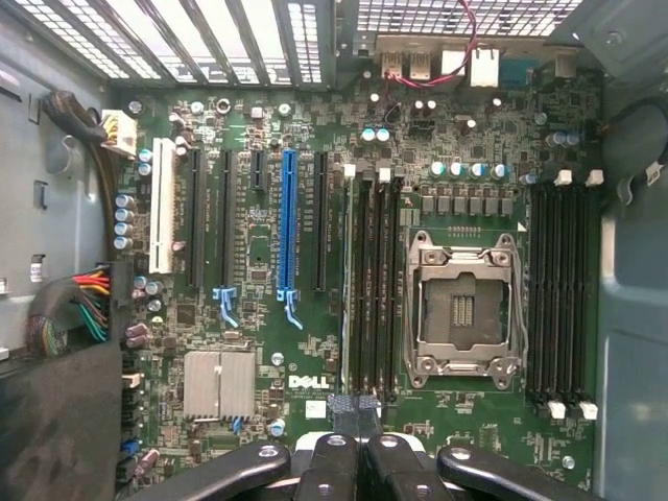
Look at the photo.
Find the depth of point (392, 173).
27.3 centimeters
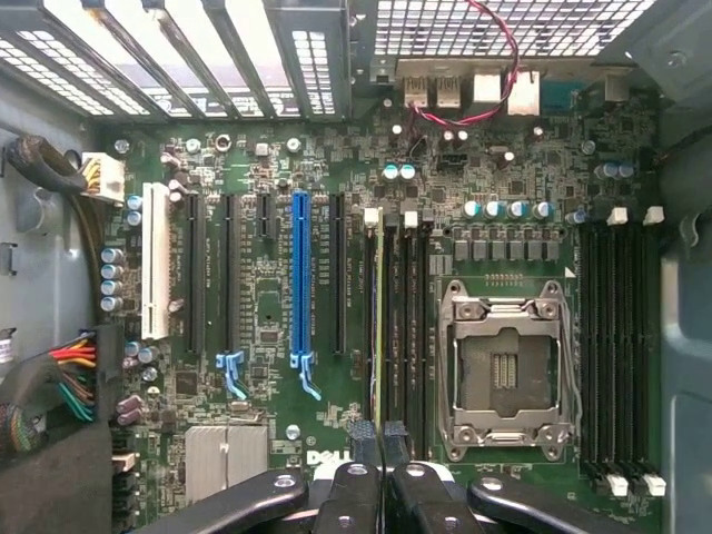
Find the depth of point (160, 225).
24.5 centimeters
